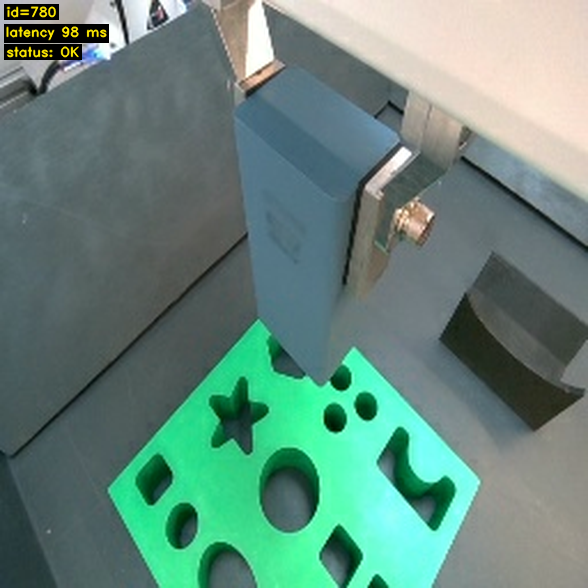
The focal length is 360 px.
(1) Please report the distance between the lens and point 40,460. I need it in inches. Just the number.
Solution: 14.2
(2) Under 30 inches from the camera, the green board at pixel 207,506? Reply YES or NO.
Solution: YES
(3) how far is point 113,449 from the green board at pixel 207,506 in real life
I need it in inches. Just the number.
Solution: 5.2
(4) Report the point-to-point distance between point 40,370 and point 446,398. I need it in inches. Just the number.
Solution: 16.8
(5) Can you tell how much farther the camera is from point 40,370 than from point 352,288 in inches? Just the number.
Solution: 9.1
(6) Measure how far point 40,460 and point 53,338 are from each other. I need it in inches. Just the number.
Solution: 3.6
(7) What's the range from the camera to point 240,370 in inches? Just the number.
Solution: 13.8
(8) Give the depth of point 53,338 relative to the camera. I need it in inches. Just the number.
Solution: 14.5
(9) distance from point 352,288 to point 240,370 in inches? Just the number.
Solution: 9.3
